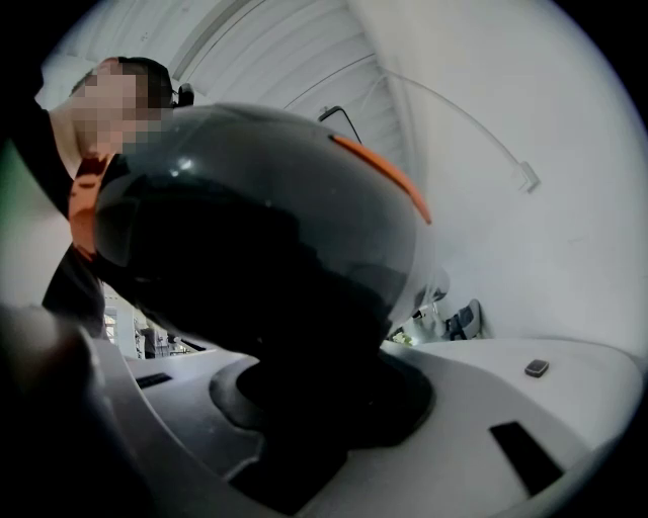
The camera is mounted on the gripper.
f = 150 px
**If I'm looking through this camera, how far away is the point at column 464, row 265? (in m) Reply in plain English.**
Along the camera's viewing axis, the point at column 464, row 265 is 1.23 meters out.

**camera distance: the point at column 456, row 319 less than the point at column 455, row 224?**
No

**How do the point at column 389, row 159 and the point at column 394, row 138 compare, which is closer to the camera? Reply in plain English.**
When the point at column 389, row 159 and the point at column 394, row 138 are compared by distance to the camera, the closer is the point at column 394, row 138.

